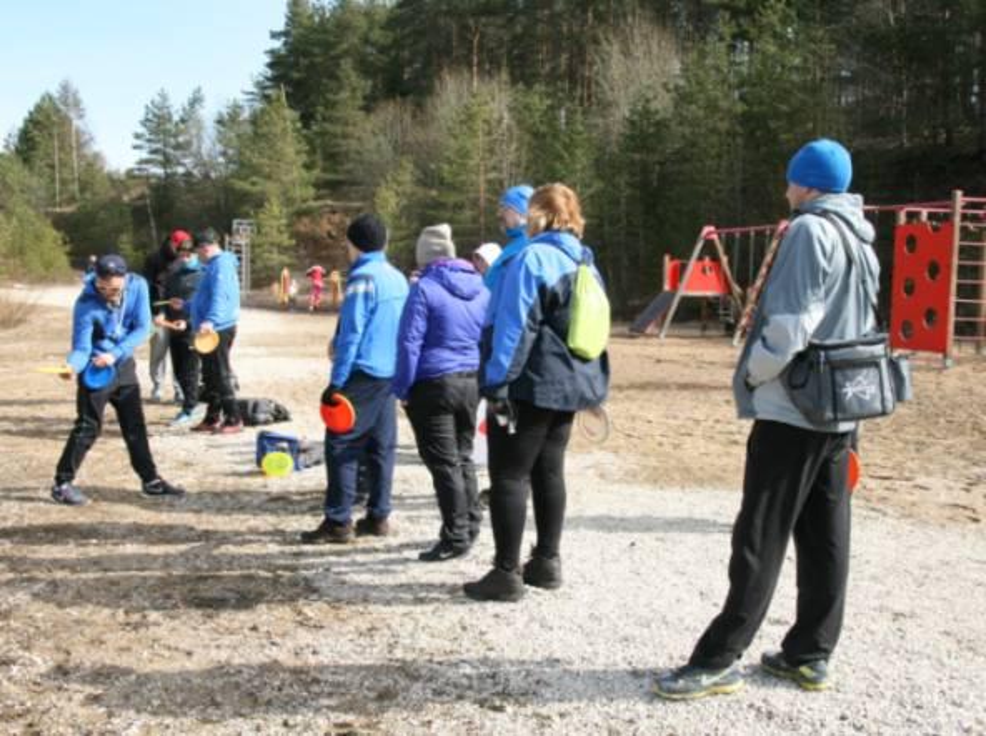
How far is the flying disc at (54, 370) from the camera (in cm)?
583.6
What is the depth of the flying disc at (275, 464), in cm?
691.0
